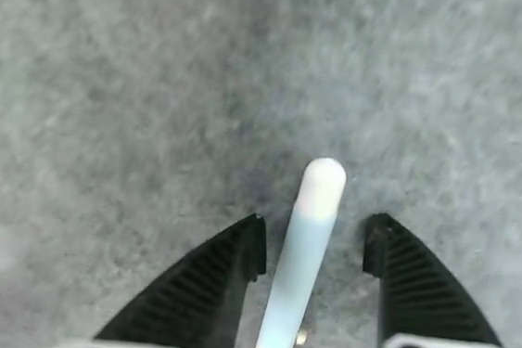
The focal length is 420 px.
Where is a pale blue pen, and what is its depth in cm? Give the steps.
Position in the image: (306, 236)
Opposite edges: (278, 263), (317, 273)
Span in the image = √((317 − 278)² + (273 − 263)²) = 40 px
Physical span ≈ 1.4 cm
Distance from the camera = focal length × physical span ÷ span in the image = 420 × 1.4 ÷ 40 = 14.7 cm
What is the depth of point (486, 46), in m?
0.114
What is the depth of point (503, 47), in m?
0.114
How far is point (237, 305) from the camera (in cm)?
10.7
